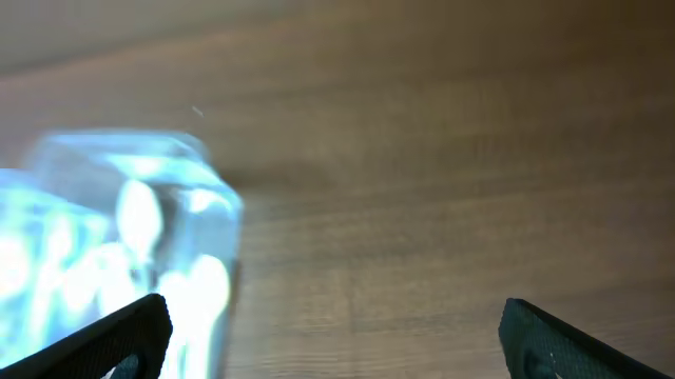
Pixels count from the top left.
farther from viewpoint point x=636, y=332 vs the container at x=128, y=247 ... The container at x=128, y=247.
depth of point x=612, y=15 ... 34.2 cm.
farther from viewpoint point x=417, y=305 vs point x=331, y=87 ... Point x=331, y=87.
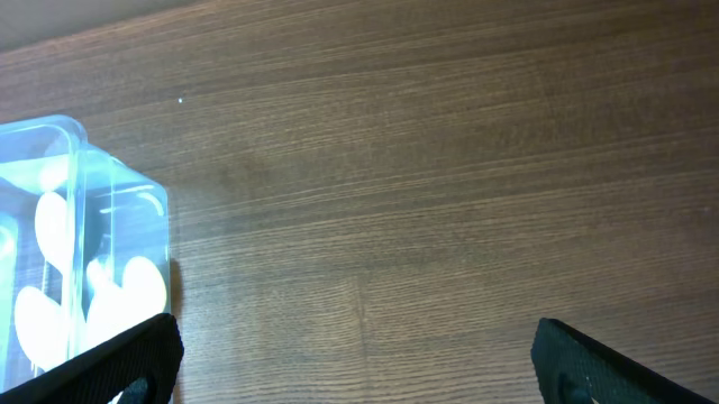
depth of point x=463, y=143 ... 27.8 cm.
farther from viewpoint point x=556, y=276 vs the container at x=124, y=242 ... The container at x=124, y=242.
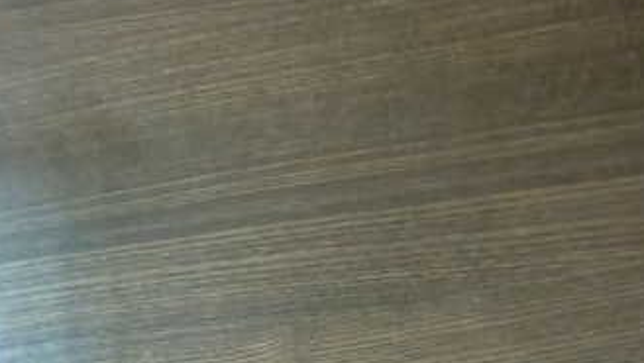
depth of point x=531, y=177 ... 27.1 cm.
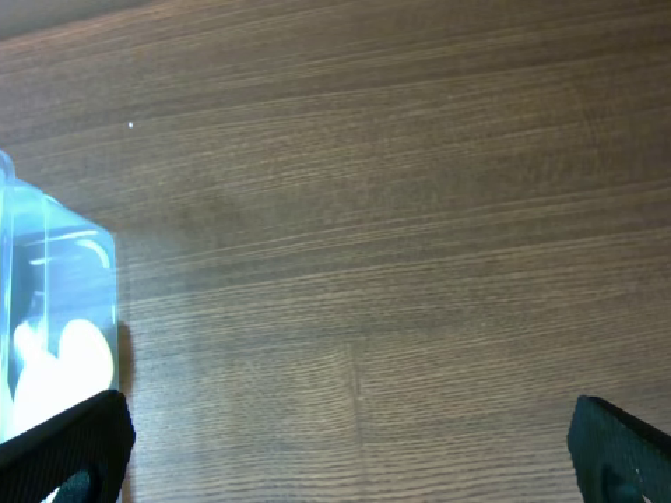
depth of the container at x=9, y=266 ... 29.9 cm.
